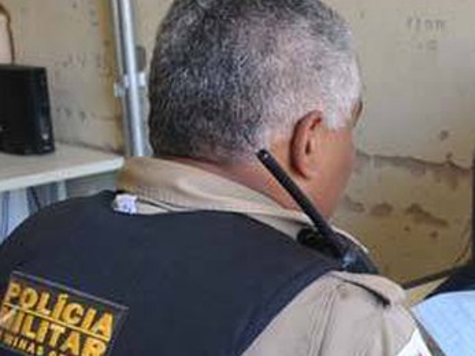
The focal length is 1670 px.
> Identify whichever of the point at 381,193 and the point at 279,100 lies farther from the camera. Reply in plain English.
The point at 381,193 is more distant.
> How much distance separates the camera from the radio microphone? A rough figure will do. Reply in plain English.
Approximately 2.1 m.
> Check: the point at 119,310 nearer than 0.8 m to camera?
no
> Looking at this photo, what's the depth of the point at 314,325? A rough figure will do. Reply in plain English.
That's 2.0 m.
> What distance is there between the point at 314,325 and the point at 119,310? A rough figure will do. Reply in plain English.
Straight line: 0.2 m.
> distance from the point at 381,193 to the radio microphone at 321,225? A rough figure will do. Reply in plain English.
Approximately 1.4 m.
